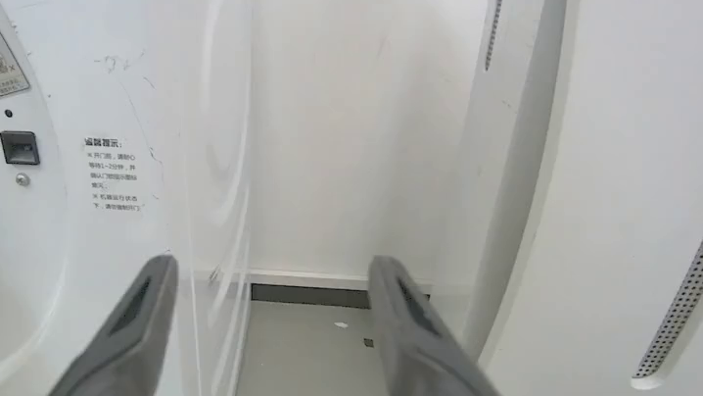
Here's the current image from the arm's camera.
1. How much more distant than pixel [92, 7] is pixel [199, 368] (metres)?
0.175 meters.
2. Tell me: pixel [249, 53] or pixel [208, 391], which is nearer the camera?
Pixel [208, 391].
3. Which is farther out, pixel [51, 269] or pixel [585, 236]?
Pixel [585, 236].
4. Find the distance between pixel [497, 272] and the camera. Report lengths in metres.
0.554 meters.
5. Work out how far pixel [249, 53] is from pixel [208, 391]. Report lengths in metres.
0.465 meters.
